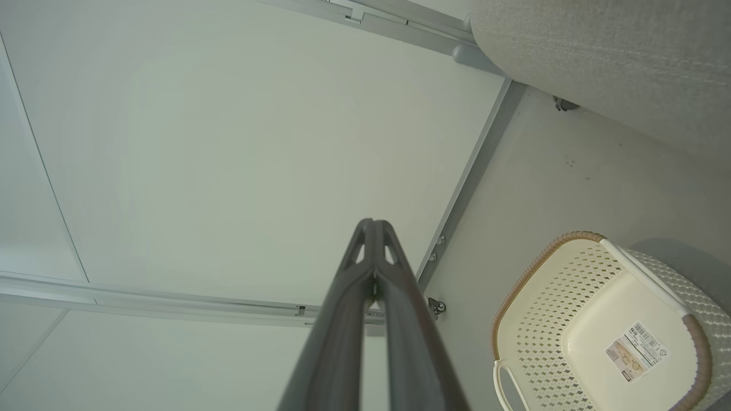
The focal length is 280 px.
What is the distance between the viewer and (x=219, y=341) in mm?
863

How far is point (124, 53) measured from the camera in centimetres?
61.1

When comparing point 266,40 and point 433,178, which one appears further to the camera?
point 433,178

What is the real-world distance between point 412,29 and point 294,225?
2.068 feet

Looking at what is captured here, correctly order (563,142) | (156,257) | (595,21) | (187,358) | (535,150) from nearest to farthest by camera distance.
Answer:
1. (595,21)
2. (563,142)
3. (535,150)
4. (187,358)
5. (156,257)

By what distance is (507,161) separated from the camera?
755 mm

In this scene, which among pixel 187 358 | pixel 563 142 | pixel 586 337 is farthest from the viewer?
pixel 187 358

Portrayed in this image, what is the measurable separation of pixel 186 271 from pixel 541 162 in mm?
1121

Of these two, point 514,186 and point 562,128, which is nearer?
point 562,128

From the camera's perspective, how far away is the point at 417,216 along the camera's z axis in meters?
0.909

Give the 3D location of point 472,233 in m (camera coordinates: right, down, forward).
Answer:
(0.338, 0.091, 0.872)

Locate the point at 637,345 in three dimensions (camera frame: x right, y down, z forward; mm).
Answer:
(409, 210, 398)

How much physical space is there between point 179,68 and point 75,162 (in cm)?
42.0

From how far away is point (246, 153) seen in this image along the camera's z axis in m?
0.756

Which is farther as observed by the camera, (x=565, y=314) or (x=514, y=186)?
(x=514, y=186)

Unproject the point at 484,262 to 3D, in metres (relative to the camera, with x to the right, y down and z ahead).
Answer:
(0.341, 0.165, 0.790)

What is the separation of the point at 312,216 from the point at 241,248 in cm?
27.0

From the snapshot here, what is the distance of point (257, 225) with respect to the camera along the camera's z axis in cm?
88.1

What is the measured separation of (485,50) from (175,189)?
0.835m

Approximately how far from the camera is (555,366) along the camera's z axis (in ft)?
1.591

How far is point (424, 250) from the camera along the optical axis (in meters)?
0.992

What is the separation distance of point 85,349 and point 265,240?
574mm

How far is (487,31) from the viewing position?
0.355 m
